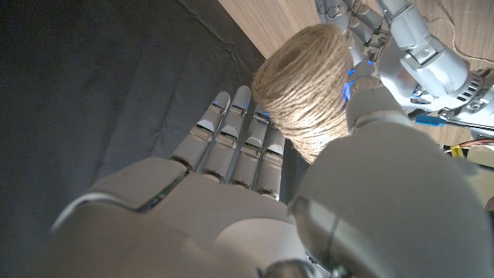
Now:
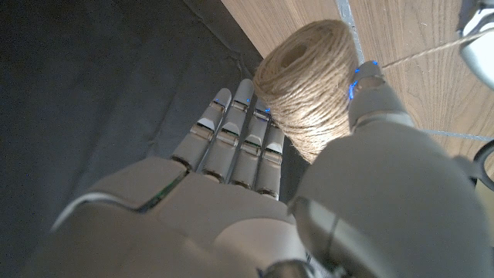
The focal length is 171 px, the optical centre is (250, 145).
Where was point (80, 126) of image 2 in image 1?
[95, 122]
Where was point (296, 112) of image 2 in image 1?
moved
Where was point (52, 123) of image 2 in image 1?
[70, 121]
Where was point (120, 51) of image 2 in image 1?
[124, 52]
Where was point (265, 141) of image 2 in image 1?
moved
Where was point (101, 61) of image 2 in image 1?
[108, 62]
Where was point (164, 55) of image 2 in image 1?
[163, 52]
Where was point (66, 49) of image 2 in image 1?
[77, 53]
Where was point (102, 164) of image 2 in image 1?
[116, 155]
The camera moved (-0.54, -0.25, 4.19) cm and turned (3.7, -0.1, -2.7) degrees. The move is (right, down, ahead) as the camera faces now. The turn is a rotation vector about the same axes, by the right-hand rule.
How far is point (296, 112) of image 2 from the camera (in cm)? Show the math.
Match in image 1: it moved, so can't triangulate
Estimated depth ≈ 11.3 cm
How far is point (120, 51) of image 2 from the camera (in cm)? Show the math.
Match in image 1: (124, 52)
Lens distortion: small, but non-square pixels can throw off triangulation
Estimated depth ≈ 33.0 cm
